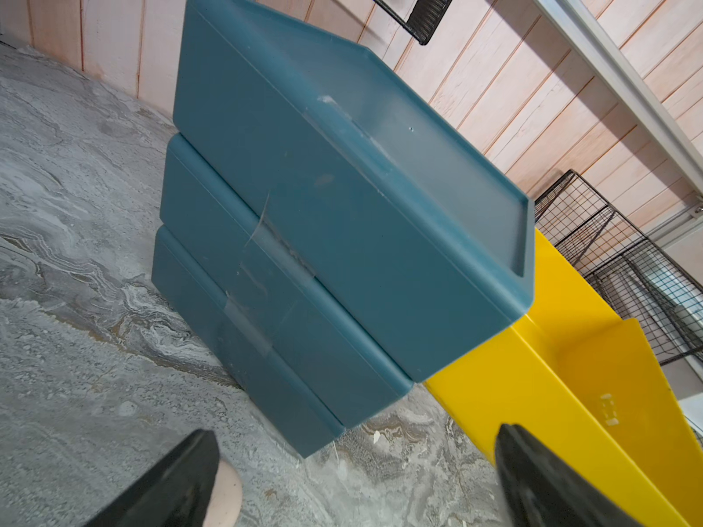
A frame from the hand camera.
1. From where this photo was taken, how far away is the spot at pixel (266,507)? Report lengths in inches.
Looks like 8.5 inches.
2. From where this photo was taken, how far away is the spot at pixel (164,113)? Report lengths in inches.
Looks like 17.4 inches.
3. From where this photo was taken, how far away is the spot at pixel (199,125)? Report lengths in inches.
Looks like 6.5 inches.
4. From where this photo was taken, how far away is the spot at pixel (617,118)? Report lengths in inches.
Looks like 19.9 inches.
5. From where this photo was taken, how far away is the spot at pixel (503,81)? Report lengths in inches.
Looks like 18.3 inches.
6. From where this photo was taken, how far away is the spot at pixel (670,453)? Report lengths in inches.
Looks like 6.0 inches.
